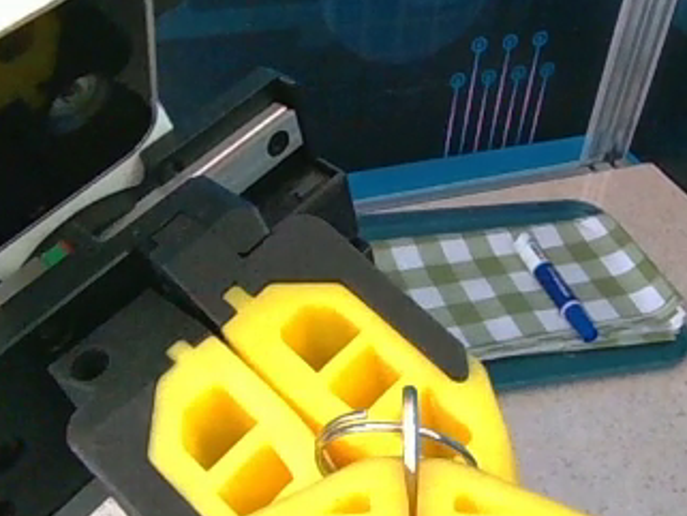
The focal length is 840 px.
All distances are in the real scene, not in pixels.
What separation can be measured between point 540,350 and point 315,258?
1.882ft

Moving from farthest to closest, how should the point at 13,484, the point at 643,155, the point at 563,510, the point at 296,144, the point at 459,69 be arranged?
the point at 643,155
the point at 459,69
the point at 296,144
the point at 13,484
the point at 563,510

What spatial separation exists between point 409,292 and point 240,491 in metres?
0.611

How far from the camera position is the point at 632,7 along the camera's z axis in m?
0.863

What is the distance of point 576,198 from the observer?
86.6 cm

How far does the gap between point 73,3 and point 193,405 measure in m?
0.062

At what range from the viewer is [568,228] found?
2.643 ft

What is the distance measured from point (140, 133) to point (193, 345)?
34 mm

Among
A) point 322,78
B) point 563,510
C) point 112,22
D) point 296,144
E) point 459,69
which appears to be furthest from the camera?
point 459,69

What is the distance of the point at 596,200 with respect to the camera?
869mm

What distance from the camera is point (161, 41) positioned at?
717 millimetres

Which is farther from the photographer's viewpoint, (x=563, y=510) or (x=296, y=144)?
(x=296, y=144)

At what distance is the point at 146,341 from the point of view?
0.134 m

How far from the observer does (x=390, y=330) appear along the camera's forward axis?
0.443 feet

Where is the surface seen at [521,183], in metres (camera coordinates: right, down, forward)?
(0.197, -0.083, 0.913)

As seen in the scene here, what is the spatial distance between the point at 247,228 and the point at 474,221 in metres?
0.676

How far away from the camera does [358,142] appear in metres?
0.869

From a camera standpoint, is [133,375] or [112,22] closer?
[112,22]

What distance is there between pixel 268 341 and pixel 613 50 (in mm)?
865

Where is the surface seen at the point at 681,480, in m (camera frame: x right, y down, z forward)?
(0.247, 0.163, 0.608)

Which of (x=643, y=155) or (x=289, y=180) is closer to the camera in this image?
(x=289, y=180)

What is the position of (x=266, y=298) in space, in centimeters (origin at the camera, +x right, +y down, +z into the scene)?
(-1.2, 0.6, 13.6)

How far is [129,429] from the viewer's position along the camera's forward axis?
12.6cm
